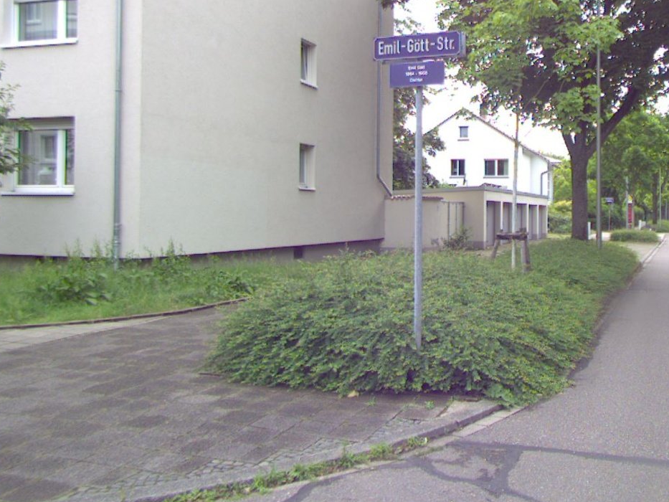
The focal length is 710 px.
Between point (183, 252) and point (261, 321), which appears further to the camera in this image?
point (183, 252)

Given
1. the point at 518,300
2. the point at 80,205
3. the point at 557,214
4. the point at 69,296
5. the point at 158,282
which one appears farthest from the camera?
the point at 557,214

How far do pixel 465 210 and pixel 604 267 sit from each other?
47.7 feet

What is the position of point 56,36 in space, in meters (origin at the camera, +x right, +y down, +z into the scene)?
(-5.29, -3.99, 14.41)

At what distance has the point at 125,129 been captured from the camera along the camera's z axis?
1349 centimetres

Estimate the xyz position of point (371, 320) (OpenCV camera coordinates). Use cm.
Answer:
(36, 60, 643)

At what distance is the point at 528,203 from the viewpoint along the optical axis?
127 feet

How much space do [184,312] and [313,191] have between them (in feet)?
32.6

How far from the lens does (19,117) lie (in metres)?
14.9

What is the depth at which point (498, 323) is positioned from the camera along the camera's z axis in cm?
675

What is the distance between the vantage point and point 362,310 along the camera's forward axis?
6.70 metres

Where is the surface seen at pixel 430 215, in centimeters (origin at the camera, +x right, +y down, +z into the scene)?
(347, -121, 2513)

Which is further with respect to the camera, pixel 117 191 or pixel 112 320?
pixel 117 191

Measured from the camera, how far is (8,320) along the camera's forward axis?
9399mm

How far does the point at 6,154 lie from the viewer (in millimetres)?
14987

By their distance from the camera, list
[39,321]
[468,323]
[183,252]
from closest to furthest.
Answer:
[468,323] < [39,321] < [183,252]

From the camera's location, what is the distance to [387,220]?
80.0 ft

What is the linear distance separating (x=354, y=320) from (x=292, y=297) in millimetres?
967

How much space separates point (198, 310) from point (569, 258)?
7.41 meters

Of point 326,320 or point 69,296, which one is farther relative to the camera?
point 69,296

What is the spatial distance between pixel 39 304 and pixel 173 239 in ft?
15.1

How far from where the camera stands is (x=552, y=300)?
8.17 meters

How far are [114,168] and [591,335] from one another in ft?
29.5
